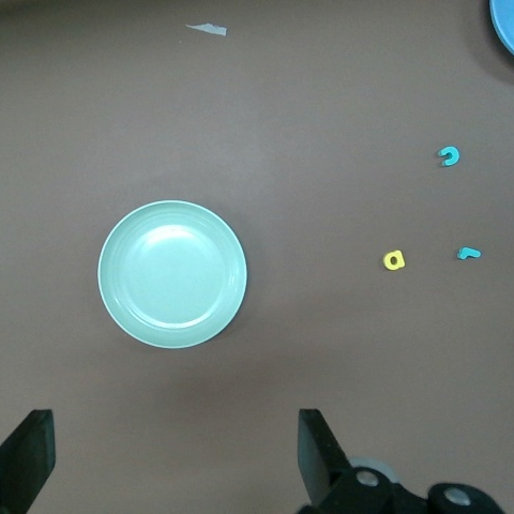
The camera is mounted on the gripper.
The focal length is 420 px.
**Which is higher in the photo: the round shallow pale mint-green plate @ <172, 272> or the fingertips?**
The round shallow pale mint-green plate @ <172, 272>

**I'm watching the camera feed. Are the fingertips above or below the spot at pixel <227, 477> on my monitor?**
Above

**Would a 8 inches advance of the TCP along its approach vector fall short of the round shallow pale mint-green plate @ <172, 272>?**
Yes

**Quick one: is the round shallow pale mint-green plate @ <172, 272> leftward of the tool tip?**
Yes

